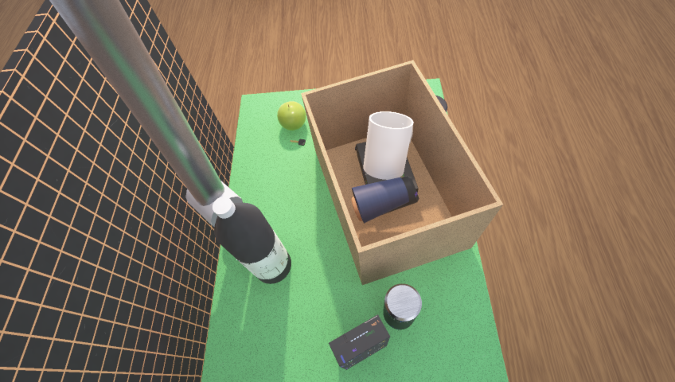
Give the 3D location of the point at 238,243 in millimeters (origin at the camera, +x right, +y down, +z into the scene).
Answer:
(-164, 87, 581)

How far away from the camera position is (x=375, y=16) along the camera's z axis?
8.749ft

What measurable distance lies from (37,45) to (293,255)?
58.4cm

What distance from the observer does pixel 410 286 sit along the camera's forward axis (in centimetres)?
64.2

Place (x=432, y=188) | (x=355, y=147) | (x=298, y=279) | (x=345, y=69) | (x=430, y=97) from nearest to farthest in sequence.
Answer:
1. (x=430, y=97)
2. (x=298, y=279)
3. (x=432, y=188)
4. (x=355, y=147)
5. (x=345, y=69)

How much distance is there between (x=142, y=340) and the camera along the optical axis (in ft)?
2.375

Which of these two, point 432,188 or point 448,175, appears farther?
point 432,188

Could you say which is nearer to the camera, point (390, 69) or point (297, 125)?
point (390, 69)

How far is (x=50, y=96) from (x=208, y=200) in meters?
0.280

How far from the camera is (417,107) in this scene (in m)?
0.823

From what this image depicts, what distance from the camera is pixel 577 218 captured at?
1.774 meters

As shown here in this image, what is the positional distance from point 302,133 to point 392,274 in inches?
18.23

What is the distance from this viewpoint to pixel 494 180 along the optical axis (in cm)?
191.7

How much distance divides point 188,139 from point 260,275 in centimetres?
33.5

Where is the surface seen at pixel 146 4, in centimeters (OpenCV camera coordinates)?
(-44.4, -43.3, 81.6)

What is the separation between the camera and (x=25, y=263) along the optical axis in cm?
48.7

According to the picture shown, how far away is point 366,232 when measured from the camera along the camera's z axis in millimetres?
826
